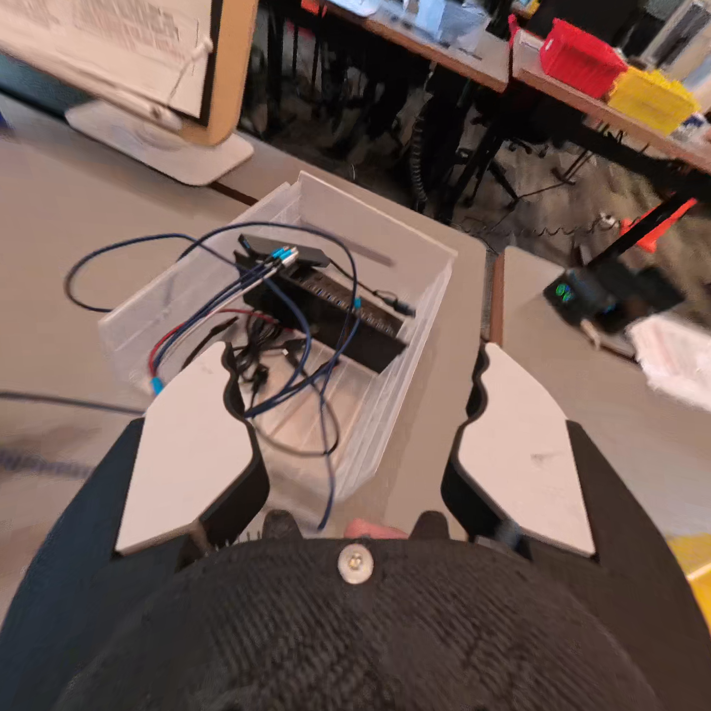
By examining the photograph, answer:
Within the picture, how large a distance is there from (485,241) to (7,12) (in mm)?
1987

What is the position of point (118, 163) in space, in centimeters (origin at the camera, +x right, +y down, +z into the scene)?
(-33.7, -27.2, 42.4)

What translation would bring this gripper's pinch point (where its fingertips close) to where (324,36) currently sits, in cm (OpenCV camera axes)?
(-13.0, -131.8, 109.3)

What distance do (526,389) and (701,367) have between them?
0.69 m

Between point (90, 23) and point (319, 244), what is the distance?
0.31m

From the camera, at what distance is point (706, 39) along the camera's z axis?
2.89 metres

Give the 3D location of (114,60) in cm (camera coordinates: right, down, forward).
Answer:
(-26.0, -31.9, 32.2)

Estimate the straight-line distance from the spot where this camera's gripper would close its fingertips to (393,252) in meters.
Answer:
0.28

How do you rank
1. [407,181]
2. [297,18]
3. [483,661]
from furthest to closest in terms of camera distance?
[407,181], [297,18], [483,661]

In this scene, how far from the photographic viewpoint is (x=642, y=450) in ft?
1.27

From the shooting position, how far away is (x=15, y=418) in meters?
0.25

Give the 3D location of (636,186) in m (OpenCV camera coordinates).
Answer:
(3.055, -1.835, 3.245)

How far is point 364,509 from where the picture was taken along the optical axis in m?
0.28

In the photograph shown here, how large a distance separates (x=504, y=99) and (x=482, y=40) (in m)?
0.42

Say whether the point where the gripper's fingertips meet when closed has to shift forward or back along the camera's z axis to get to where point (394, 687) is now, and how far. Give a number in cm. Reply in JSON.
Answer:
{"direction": "back", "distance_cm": 10.6}

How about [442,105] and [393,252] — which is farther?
[442,105]

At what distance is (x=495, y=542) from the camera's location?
0.06 m

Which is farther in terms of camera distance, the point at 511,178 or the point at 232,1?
the point at 511,178

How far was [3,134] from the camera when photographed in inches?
15.53

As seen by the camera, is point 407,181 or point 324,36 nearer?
point 324,36

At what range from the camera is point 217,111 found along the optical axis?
339 millimetres

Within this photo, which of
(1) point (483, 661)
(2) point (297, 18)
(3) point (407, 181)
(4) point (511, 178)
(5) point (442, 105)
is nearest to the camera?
(1) point (483, 661)

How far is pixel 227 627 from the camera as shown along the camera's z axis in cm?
4.3

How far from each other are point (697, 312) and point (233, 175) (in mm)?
3137

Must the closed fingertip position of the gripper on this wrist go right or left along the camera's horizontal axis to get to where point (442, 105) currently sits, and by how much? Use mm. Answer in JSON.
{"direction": "right", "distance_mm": 410}

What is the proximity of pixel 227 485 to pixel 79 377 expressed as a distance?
1.010 ft

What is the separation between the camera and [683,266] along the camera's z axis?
2511 mm
